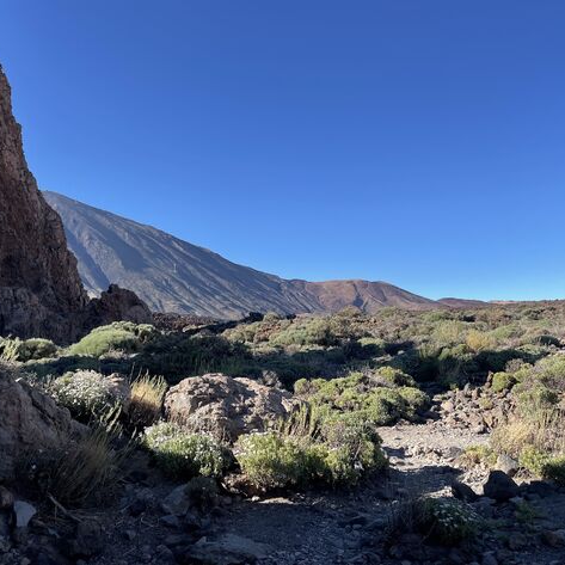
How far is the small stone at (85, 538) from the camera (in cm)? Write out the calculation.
Opposite edges: (88, 518), (88, 558)
Real size: about 28.2 cm
Size in pixels = 558 - 518 = 40 px
Focal length: about 540 px
Depth = focal length * real size / size in pixels = 540 * 28.2 / 40 = 380.7 cm
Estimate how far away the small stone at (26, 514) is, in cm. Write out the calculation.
Opposite edges: (23, 500), (23, 528)
Real size: about 19.5 cm
Size in pixels = 528 - 500 = 28 px
Depth = focal length * real size / size in pixels = 540 * 19.5 / 28 = 376.1 cm
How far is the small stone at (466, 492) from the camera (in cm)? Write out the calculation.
Opposite edges: (450, 484), (478, 498)
Real size: about 33.0 cm
Size in pixels = sqrt((478 - 450)^2 + (498 - 484)^2) = 31 px
Depth = focal length * real size / size in pixels = 540 * 33.0 / 31 = 574.8 cm
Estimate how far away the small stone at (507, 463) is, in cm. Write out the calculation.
Opposite edges: (496, 459), (518, 469)
Real size: about 28.6 cm
Size in pixels = sqrt((518 - 496)^2 + (469 - 459)^2) = 24 px
Depth = focal length * real size / size in pixels = 540 * 28.6 / 24 = 643.5 cm
